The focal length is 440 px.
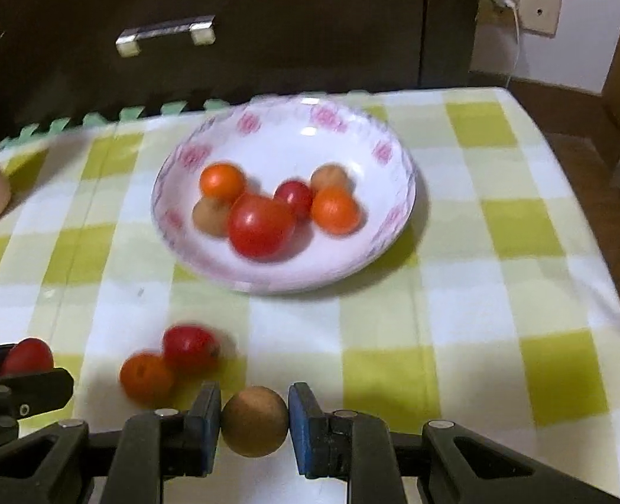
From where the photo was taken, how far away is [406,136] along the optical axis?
35.7 cm

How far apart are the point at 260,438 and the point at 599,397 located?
21.8cm

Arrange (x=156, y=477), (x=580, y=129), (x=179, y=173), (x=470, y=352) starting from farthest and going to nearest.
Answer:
(x=580, y=129) > (x=179, y=173) > (x=470, y=352) > (x=156, y=477)

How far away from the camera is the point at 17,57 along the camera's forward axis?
1.155 ft

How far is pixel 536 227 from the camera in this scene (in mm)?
295

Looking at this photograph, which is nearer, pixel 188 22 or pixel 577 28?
pixel 188 22

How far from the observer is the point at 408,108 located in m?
0.375

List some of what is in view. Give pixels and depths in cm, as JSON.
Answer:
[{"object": "small orange fruit", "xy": [146, 378], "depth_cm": 22.6}, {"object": "small round brown fruit", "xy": [255, 421], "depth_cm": 12.7}, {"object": "checked cloth", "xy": [426, 306], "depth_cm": 26.9}, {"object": "white bowl", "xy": [367, 140], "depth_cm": 32.7}]

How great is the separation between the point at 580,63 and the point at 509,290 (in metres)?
0.739

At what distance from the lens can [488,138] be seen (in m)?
0.348

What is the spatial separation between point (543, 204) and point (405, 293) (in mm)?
140

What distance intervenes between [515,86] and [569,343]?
2.296 ft

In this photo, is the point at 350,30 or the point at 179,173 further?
the point at 350,30

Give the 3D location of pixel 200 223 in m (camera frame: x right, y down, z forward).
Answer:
(-0.073, -0.020, 0.288)

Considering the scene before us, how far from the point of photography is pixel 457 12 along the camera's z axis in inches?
12.82

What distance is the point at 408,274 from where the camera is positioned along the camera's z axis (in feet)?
0.927

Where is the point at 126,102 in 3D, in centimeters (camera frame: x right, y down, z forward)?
(-18.3, -15.9, 40.9)

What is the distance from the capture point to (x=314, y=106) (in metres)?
0.344
